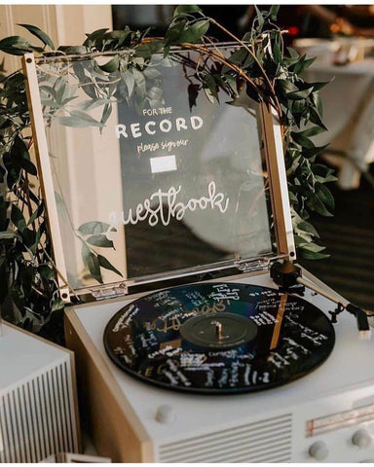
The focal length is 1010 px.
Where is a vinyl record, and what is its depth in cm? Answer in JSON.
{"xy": [219, 339], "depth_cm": 128.8}
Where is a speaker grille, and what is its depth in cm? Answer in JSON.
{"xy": [236, 444], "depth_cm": 116.7}
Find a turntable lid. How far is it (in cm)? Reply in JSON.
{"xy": [151, 169], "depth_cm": 143.7}
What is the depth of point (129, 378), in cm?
123.3
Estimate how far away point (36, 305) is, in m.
1.50
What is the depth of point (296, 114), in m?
1.49
